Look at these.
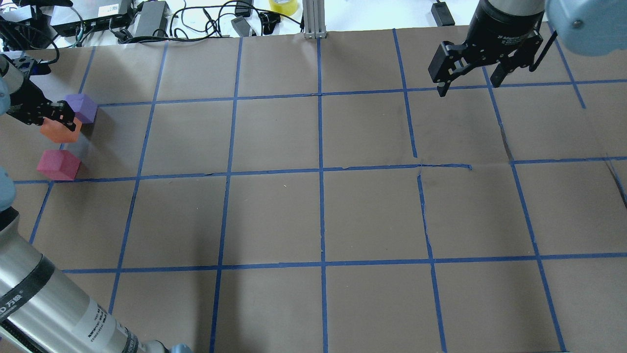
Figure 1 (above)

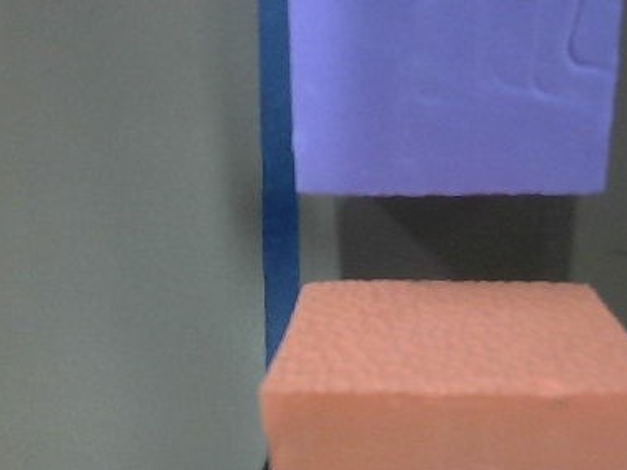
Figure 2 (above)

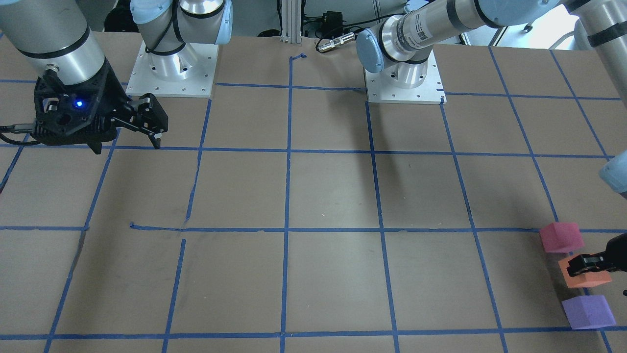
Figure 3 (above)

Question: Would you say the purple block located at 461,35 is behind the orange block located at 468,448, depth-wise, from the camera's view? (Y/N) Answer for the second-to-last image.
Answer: Y

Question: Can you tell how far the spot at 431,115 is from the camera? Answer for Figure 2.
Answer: 14.2cm

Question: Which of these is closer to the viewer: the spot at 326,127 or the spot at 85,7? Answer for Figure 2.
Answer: the spot at 326,127

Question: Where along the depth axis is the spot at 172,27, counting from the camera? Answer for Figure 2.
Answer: 20.7cm

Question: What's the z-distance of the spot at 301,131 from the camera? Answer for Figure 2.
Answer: 14.7cm

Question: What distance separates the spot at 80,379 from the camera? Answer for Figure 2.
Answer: 23.0cm

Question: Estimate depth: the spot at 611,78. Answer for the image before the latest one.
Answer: 13.7cm

